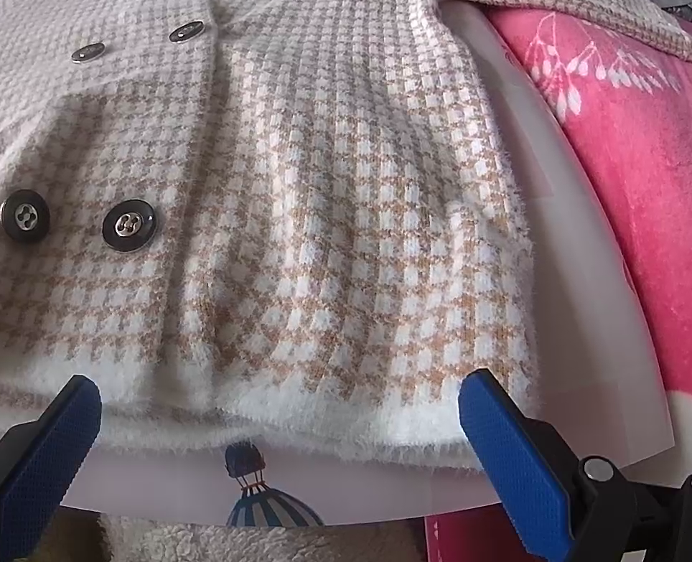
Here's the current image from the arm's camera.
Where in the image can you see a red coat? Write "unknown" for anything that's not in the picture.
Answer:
unknown
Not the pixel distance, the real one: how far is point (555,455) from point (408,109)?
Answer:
22.3cm
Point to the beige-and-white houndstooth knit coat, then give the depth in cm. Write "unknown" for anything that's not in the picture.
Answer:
(281,184), 20.3cm
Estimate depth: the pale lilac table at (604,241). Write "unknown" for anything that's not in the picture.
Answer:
23.0cm
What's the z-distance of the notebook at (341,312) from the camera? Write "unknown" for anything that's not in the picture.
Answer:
unknown
